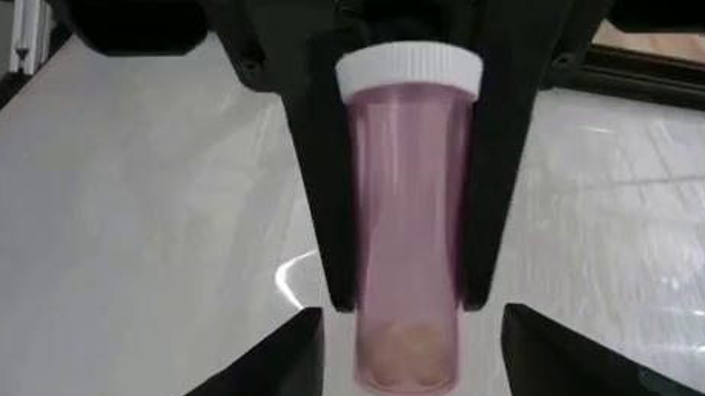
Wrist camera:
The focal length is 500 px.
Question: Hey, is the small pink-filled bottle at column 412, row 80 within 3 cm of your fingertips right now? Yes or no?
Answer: No.

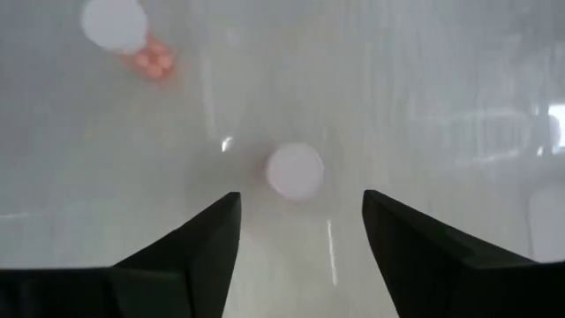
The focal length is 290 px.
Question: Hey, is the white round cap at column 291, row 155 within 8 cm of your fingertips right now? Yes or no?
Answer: Yes.

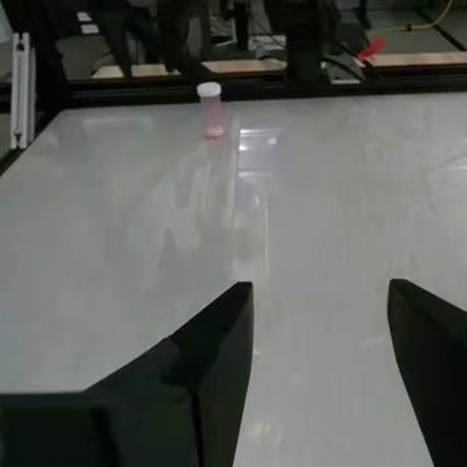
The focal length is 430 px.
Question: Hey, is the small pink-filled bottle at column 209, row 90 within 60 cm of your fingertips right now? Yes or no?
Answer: Yes.

